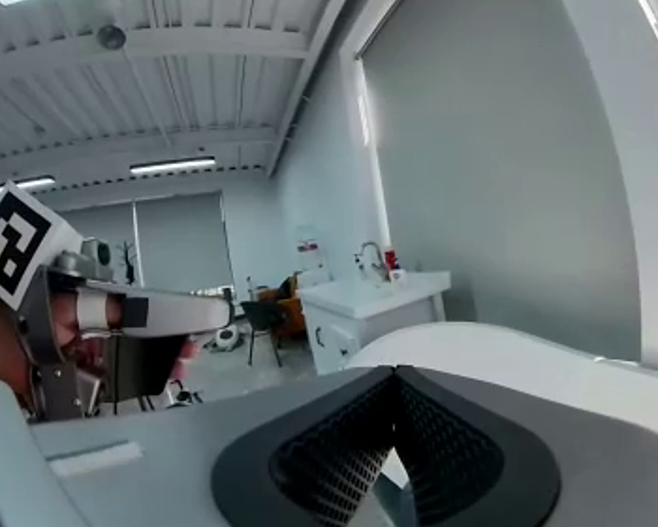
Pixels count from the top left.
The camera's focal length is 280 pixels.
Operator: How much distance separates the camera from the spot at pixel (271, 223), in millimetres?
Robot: The spot at pixel (271, 223) sits about 5012 mm away.
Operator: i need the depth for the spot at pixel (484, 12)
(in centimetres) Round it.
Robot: It's 82 cm away.
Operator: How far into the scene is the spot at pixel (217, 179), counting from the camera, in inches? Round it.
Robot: That's 187 in.
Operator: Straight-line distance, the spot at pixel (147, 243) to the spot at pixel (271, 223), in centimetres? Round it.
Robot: It comes to 213 cm.
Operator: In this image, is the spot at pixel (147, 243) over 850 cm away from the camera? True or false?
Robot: False.
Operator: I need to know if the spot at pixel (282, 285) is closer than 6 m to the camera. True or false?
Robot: True.
